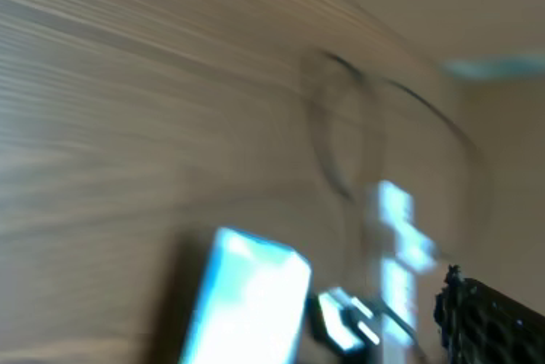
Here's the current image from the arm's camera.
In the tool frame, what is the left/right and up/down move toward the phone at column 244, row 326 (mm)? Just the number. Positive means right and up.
(17, -205)
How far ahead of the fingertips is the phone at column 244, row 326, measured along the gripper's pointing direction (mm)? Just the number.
173
